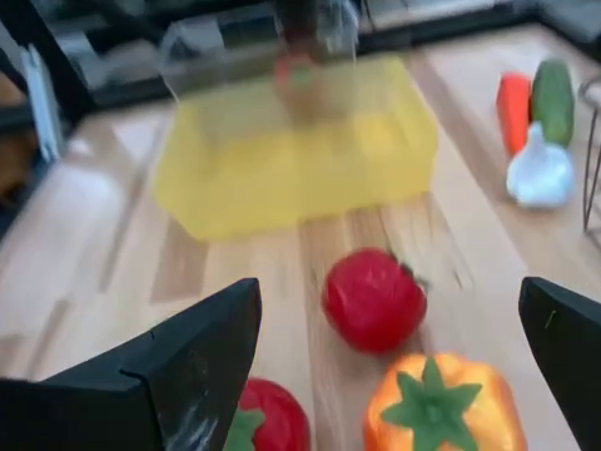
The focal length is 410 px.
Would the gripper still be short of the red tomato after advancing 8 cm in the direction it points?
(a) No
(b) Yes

(b)

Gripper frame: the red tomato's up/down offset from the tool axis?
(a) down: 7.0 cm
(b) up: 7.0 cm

(a)

